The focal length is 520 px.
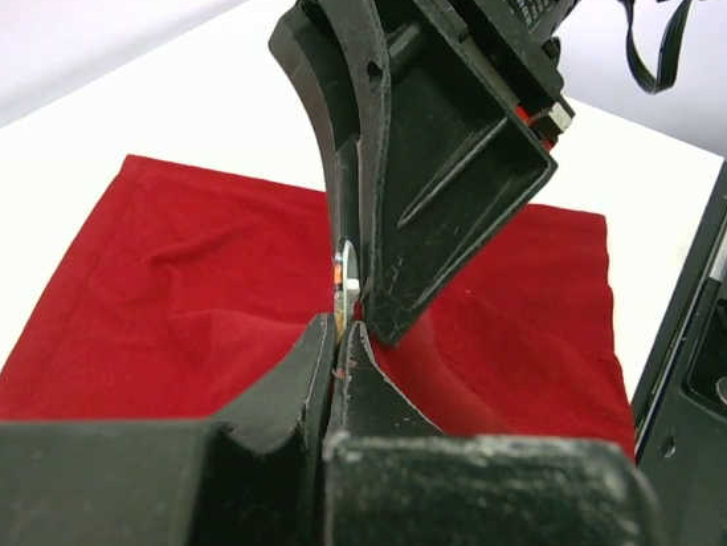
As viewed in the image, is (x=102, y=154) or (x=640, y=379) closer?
(x=640, y=379)

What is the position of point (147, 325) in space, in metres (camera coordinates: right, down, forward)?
(-0.182, 0.044, 0.435)

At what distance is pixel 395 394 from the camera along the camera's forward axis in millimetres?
91

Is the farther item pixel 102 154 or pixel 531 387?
pixel 102 154

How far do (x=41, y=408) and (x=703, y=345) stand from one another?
1.780 ft

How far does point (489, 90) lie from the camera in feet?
0.531

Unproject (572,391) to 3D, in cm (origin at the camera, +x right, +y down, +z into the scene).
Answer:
(16.4, 9.3, 41.0)

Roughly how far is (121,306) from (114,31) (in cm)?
43.1

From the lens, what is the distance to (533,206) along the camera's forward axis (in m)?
0.551

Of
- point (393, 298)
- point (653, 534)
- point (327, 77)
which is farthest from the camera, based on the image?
point (327, 77)

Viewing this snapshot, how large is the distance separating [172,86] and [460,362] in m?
0.502

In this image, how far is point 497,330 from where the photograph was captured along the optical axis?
1.451 ft

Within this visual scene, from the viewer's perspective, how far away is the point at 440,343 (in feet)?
1.424

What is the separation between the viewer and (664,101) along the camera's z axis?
2.221 ft

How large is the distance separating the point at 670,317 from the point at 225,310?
400 millimetres

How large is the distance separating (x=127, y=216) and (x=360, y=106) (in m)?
0.415

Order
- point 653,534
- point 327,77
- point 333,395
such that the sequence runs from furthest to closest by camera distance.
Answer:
point 327,77 > point 333,395 > point 653,534

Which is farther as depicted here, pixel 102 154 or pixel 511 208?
pixel 102 154

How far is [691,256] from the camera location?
52.3 centimetres

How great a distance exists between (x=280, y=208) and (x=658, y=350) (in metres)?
0.373

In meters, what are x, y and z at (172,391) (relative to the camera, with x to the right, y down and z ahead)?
(-0.148, 0.092, 0.400)

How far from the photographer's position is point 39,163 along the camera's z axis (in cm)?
55.1

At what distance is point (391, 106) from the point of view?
16.0 cm
